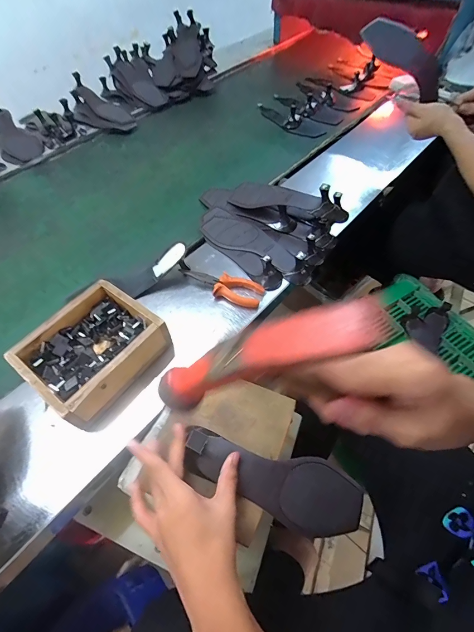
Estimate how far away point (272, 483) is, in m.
0.368
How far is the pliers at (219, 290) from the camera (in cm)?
56.4
